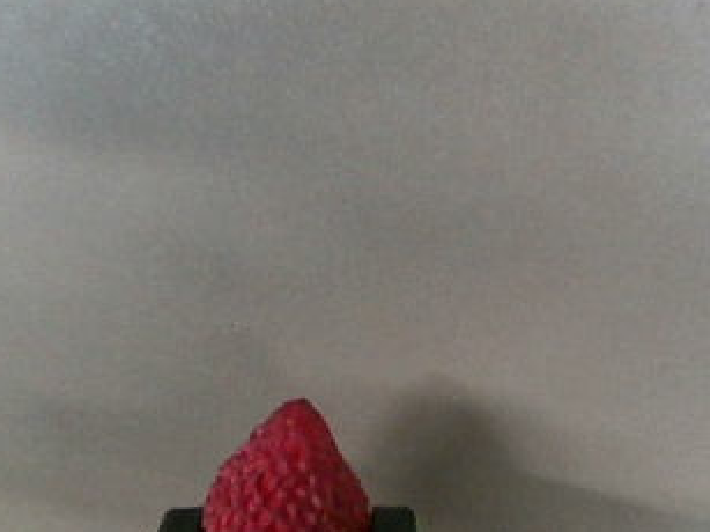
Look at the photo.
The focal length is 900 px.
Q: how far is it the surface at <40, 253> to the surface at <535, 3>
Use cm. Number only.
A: 11.5
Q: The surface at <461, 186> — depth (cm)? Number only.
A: 16.6
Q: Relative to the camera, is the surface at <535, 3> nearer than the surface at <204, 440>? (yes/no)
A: Yes.
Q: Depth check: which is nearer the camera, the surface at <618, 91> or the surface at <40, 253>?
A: surface at <618, 91>
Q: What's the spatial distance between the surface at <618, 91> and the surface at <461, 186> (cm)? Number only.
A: 3.2
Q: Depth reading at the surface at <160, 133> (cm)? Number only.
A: 17.8
